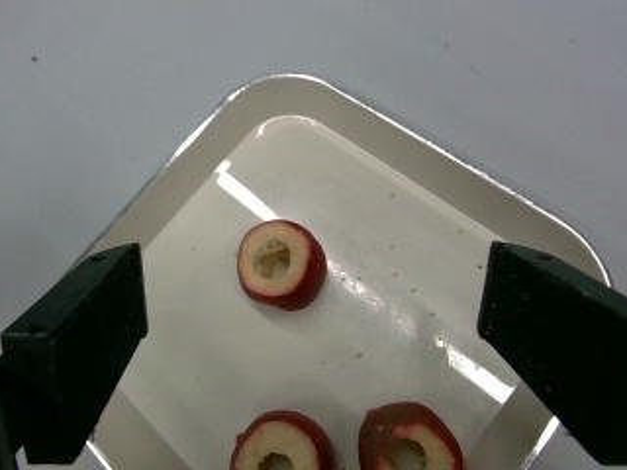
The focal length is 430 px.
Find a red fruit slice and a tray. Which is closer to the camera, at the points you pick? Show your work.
Red fruit slice: pixel (281, 257), depth: about 14.6 cm
Tray: pixel (296, 155), depth: about 17.4 cm
Compare the depths: 14.6 < 17.4
Answer: red fruit slice
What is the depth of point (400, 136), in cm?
15.2
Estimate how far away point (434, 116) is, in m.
0.171
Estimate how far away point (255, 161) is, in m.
0.177
